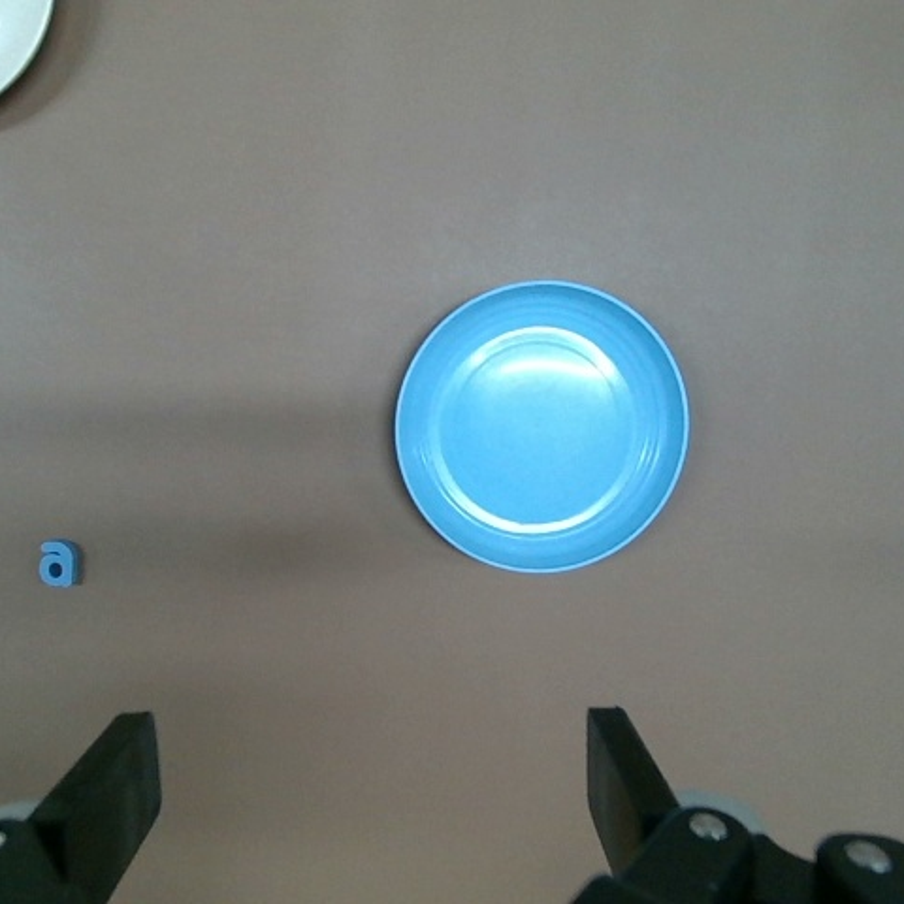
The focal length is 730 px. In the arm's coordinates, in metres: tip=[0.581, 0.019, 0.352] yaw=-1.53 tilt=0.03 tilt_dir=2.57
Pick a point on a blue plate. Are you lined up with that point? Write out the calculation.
Blue plate: at (545, 415)
Where the gripper would land: (409, 475)
Error right in the image ≈ 0.094 m
Error up in the image ≈ 0.038 m
Image right, in the arm's axes = (cos(yaw), sin(yaw)) = (cos(-1.53), sin(-1.53)) = (0.041, -0.999)
Image up, in the arm's axes = (-sin(yaw), cos(yaw)) = (0.999, 0.041)
Move = error right * image right + error up * image up = 0.094 * (0.041, -0.999) + 0.038 * (0.999, 0.041) = (0.042, -0.092) m
Target = tip + move = (0.581, 0.019) + (0.042, -0.092) = (0.623, -0.073) m
Length of the move = sqrt(0.042^2 + (-0.092)^2) = 0.101 m
Lined up (within 0.02 m)? 0.101 >= 0.02, so no
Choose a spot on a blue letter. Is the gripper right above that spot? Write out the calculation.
Blue letter: at (61, 554)
Where the gripper would land: (409, 475)
Error right in the image ≈ -0.249 m
Error up in the image ≈ -0.056 m
Image right, in the arm's axes = (cos(yaw), sin(yaw)) = (cos(-1.53), sin(-1.53)) = (0.041, -0.999)
Image up, in the arm's axes = (-sin(yaw), cos(yaw)) = (0.999, 0.041)
Move = error right * image right + error up * image up = -0.249 * (0.041, -0.999) + (-0.056) * (0.999, 0.041) = (-0.066, 0.246) m
Target = tip + move = (0.581, 0.019) + (-0.066, 0.246) = (0.515, 0.265) m
Length of the move = sqrt((-0.066)^2 + 0.246^2) = 0.255 m
Lined up (within 0.02 m)? 0.255 >= 0.02, so no
